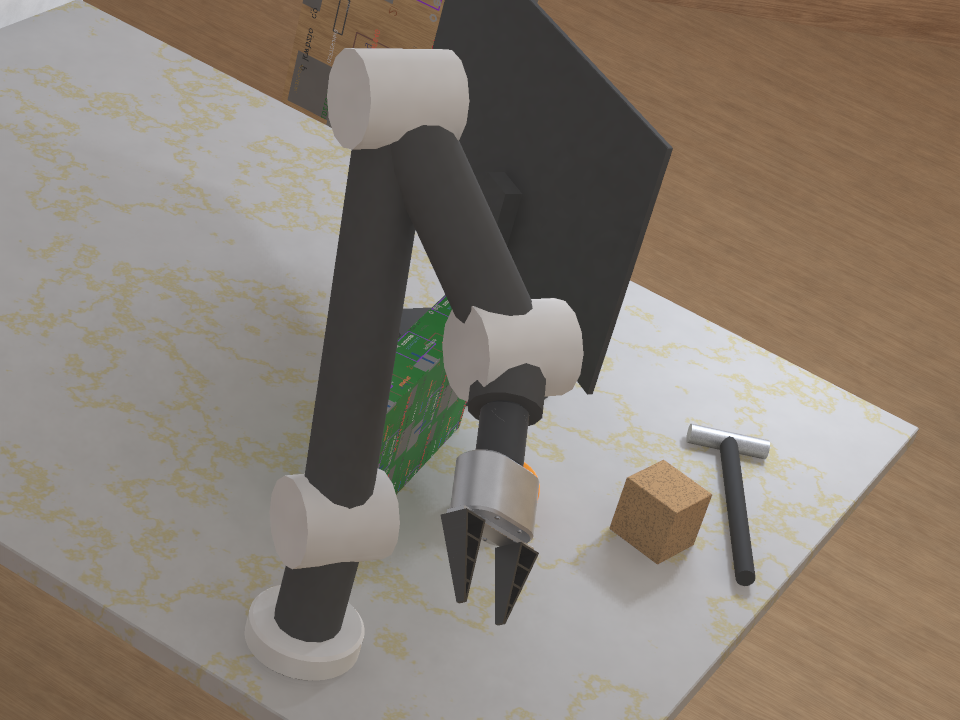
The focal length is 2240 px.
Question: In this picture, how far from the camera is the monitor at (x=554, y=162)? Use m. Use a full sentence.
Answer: Seen from the camera, the monitor at (x=554, y=162) lies at a depth of 2.84 m.

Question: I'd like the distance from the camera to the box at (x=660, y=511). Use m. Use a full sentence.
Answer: From the lens, the box at (x=660, y=511) is about 2.76 m away.

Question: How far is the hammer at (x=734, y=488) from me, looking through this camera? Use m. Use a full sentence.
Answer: From the lens, the hammer at (x=734, y=488) is about 2.93 m away.

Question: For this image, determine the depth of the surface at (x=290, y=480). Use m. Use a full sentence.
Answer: The estimated depth of the surface at (x=290, y=480) from the camera is 2.37 m.

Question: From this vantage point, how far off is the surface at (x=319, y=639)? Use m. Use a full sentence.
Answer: The distance from the camera to the surface at (x=319, y=639) is 2.46 m.

